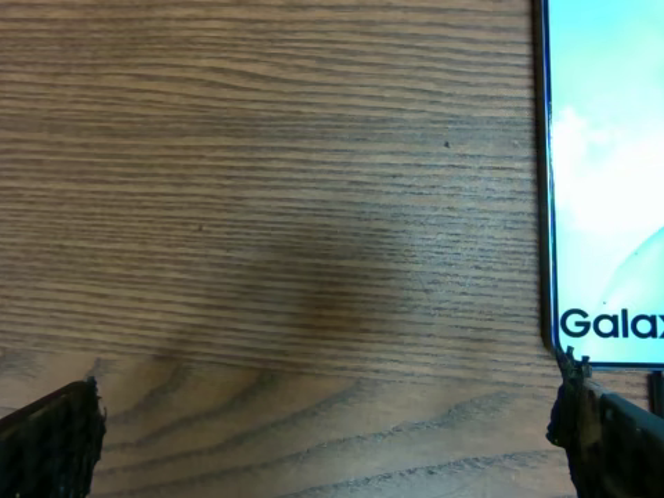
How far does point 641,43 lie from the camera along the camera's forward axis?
14.7cm

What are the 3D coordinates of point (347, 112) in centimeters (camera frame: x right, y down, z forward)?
(0.5, -4.8, 15.8)

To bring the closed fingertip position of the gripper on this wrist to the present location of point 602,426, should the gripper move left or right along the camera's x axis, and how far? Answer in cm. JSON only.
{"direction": "right", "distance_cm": 5.6}

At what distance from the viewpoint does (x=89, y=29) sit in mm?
168

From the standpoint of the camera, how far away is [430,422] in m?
0.150

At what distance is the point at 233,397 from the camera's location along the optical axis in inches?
6.16

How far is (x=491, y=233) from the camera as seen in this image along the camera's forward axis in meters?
0.152

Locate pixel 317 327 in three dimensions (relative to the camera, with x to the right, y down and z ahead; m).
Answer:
(-0.005, 0.027, 0.155)

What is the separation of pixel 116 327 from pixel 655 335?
0.180 metres

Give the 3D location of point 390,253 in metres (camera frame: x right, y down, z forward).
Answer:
(0.020, 0.002, 0.155)

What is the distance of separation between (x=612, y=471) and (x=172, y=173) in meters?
0.152

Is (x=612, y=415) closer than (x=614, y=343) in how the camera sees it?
Yes

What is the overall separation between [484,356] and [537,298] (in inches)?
1.01

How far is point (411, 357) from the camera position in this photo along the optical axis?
15.2 centimetres

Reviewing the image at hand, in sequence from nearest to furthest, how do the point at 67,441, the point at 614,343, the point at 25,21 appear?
the point at 67,441 → the point at 614,343 → the point at 25,21

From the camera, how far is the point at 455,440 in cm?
14.9

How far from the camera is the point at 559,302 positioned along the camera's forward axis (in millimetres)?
145

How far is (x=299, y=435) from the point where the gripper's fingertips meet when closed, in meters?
0.066

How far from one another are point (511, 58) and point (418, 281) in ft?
0.269

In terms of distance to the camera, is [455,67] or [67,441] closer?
[67,441]

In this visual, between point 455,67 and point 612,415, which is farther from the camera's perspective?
point 455,67

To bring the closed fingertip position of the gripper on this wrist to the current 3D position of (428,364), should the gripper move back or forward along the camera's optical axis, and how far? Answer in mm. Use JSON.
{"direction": "forward", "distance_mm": 57}

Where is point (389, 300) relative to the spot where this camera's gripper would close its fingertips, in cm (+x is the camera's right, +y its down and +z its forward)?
(2.4, -1.6, 5.9)

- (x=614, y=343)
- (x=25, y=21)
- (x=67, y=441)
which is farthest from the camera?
(x=25, y=21)

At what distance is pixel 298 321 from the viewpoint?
0.512 feet

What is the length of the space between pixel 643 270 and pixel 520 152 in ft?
0.174

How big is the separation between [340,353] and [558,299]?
2.85 inches
